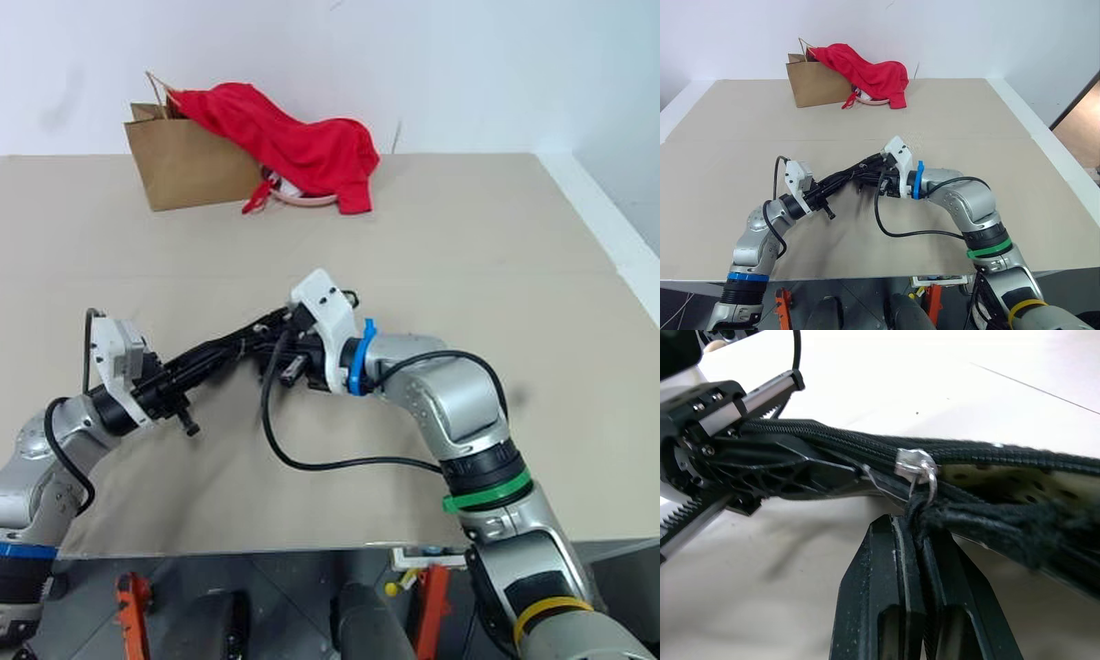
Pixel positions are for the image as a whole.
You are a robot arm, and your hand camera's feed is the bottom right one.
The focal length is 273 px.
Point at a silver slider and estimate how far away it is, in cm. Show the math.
Location: (915, 465)
Edge pixels: (897, 474), (936, 476)
Size in pixels = sqrt((936 - 897)^2 + (476 - 474)^2) = 39 px
Real size ≈ 1.1 cm
Distance = focal length * real size / size in pixels = 273 * 1.1 / 39 = 7.7 cm
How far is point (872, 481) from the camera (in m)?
0.092
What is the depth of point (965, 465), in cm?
7.0
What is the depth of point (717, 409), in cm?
12.0
